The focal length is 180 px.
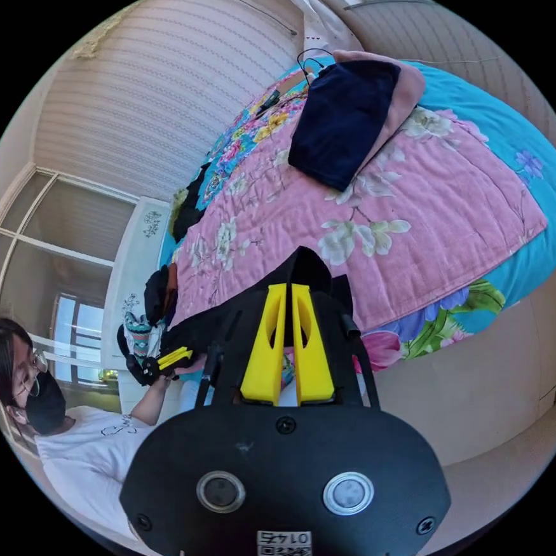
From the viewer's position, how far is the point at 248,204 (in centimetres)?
61.4

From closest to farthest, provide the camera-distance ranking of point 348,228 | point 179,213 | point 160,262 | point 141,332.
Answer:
point 348,228
point 141,332
point 179,213
point 160,262

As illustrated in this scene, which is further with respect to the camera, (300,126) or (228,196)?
(228,196)

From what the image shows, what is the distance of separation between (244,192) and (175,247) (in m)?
1.027

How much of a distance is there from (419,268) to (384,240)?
0.075 metres

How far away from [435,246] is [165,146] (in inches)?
91.76

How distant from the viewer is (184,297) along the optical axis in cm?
90.4

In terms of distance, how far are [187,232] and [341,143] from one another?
3.596 ft

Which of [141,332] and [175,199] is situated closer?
[141,332]

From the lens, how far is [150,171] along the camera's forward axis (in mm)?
1597

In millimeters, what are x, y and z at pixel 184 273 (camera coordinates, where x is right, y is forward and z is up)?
(-546, 967, 30)

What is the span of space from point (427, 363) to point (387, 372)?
191mm

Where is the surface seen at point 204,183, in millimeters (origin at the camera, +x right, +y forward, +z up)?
(-587, 1243, 748)

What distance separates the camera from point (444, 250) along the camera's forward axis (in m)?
0.186

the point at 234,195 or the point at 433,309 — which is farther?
the point at 234,195

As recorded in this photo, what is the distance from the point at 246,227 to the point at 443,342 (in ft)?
1.984

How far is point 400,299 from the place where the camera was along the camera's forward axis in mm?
231

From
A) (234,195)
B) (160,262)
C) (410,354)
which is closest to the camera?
(410,354)

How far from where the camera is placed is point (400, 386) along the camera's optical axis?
1.947ft

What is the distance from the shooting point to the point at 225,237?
68.8cm

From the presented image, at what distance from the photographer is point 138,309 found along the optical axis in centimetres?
139.2

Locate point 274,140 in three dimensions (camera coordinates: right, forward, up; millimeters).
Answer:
(-20, 625, 578)

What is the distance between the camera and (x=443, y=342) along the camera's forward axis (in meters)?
0.200
